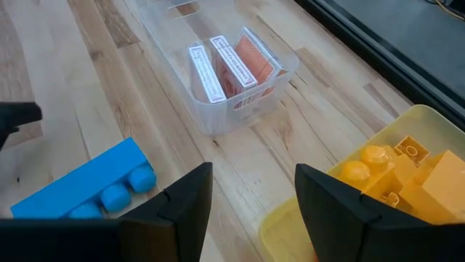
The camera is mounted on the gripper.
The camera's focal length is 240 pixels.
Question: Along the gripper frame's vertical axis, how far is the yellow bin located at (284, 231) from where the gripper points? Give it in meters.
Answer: Down: 0.138 metres.

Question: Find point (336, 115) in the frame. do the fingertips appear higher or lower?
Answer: Lower.

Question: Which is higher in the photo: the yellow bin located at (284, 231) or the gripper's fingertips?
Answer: The gripper's fingertips.

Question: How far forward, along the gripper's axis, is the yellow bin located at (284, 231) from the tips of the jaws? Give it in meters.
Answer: Roughly 0.111 metres.

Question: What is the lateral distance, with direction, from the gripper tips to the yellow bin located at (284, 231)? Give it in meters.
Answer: Right: 0.047 metres.

